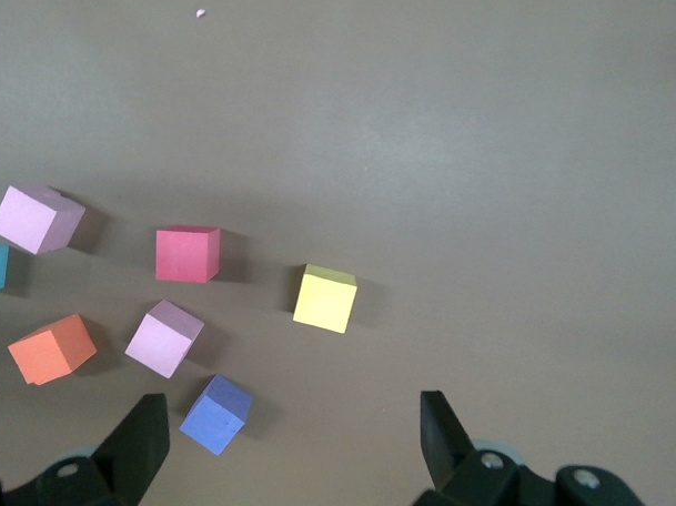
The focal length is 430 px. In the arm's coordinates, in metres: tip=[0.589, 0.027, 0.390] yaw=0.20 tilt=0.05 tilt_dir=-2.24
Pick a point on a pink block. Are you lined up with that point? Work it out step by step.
Pink block: pixel (185, 250)
Going straight down, the gripper lands at: (323, 243)
Offset right in the image ≈ -0.156 m
Offset up in the image ≈ 0.002 m
Image right, in the arm's axes = (cos(yaw), sin(yaw)) = (cos(0.20), sin(0.20)) = (0.980, 0.199)
Image up, in the arm's axes = (-sin(yaw), cos(yaw)) = (-0.199, 0.980)
Move = offset right × image right + offset up × image up = -0.156 × (0.980, 0.199) + 0.002 × (-0.199, 0.980) = (-0.153, -0.029) m
Target = tip + move = (0.589, 0.027) + (-0.153, -0.029) = (0.436, -0.002) m
Length of the move = √((-0.153)² + (-0.029)²) = 0.156 m
Lined up (within 0.02 m)? 0.156 ≥ 0.02, so no
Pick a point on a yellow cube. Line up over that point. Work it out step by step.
Yellow cube: pixel (324, 305)
Going straight down, the gripper lands at: (323, 243)
Offset right in the image ≈ 0.003 m
Offset up in the image ≈ -0.066 m
Image right, in the arm's axes = (cos(yaw), sin(yaw)) = (cos(0.20), sin(0.20)) = (0.980, 0.199)
Image up, in the arm's axes = (-sin(yaw), cos(yaw)) = (-0.199, 0.980)
Move = offset right × image right + offset up × image up = 0.003 × (0.980, 0.199) + (-0.066) × (-0.199, 0.980) = (0.016, -0.064) m
Target = tip + move = (0.589, 0.027) + (0.016, -0.064) = (0.605, -0.037) m
Length of the move = √(0.016² + (-0.064)²) = 0.066 m
Lined up already (within 0.02 m)? 0.066 ≥ 0.02, so no
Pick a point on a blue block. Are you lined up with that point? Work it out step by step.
Blue block: pixel (218, 414)
Going straight down, the gripper lands at: (323, 243)
Offset right in the image ≈ -0.130 m
Offset up in the image ≈ -0.204 m
Image right, in the arm's axes = (cos(yaw), sin(yaw)) = (cos(0.20), sin(0.20)) = (0.980, 0.199)
Image up, in the arm's axes = (-sin(yaw), cos(yaw)) = (-0.199, 0.980)
Move = offset right × image right + offset up × image up = -0.130 × (0.980, 0.199) + (-0.204) × (-0.199, 0.980) = (-0.087, -0.226) m
Target = tip + move = (0.589, 0.027) + (-0.087, -0.226) = (0.502, -0.199) m
Length of the move = √((-0.087)² + (-0.226)²) = 0.242 m
Lined up (within 0.02 m)? 0.242 ≥ 0.02, so no
